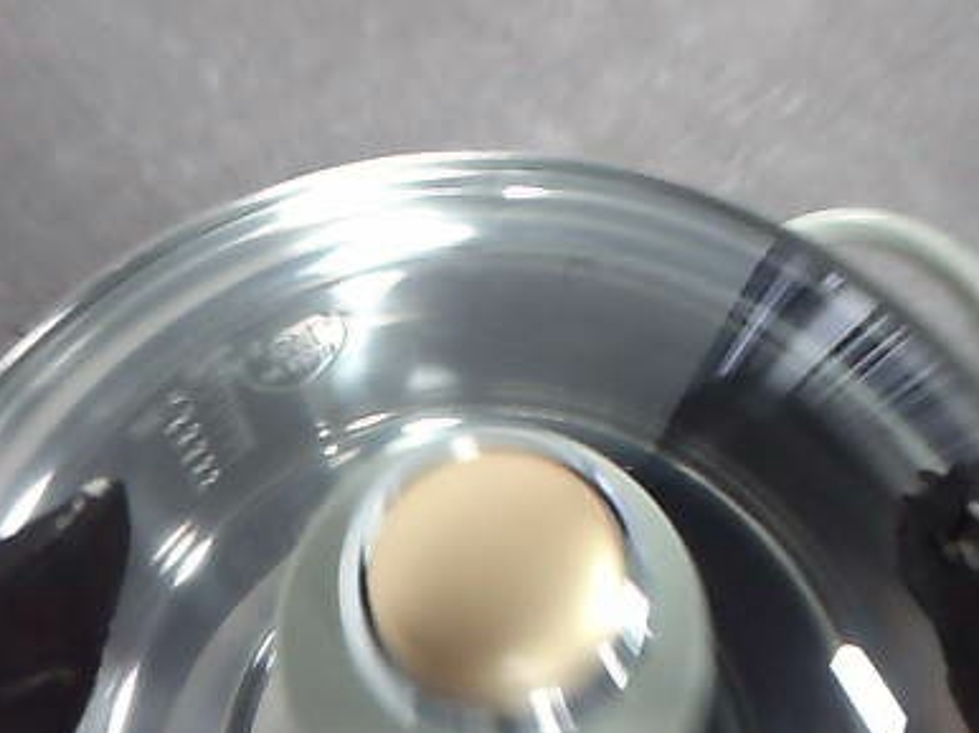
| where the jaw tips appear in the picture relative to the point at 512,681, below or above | above |
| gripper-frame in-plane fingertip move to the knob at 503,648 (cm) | left 0.2; down 3.7 |
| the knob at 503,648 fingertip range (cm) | 4.4 |
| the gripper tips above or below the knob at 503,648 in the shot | above |
